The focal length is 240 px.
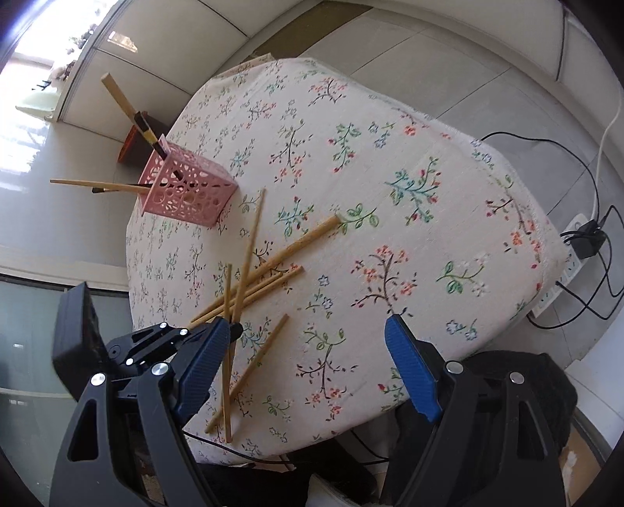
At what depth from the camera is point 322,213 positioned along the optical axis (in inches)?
8.20

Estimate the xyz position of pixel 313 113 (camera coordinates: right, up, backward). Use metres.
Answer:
(0.006, 0.159, -0.231)

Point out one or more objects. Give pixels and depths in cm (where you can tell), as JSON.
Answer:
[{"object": "power strip", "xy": [569, 266]}, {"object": "holder", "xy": [187, 191], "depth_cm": 23.8}]

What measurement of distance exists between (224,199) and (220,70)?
42.76 inches

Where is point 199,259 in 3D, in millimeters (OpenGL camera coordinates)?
(-146, -3, -302)

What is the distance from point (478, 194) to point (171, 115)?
4.408 feet

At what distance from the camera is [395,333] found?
0.338ft

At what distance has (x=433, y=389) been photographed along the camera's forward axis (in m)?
0.064

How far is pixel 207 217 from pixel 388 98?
25.8 centimetres

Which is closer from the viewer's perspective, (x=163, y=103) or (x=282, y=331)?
(x=282, y=331)

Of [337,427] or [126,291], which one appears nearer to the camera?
[337,427]

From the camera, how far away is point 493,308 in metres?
0.124

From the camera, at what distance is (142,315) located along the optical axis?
414mm

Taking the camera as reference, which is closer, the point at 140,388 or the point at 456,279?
the point at 140,388

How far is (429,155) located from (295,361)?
20.8 cm

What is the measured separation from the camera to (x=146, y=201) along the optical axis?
0.208 meters

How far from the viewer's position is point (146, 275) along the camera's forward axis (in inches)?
16.27

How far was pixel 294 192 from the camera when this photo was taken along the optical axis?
229mm
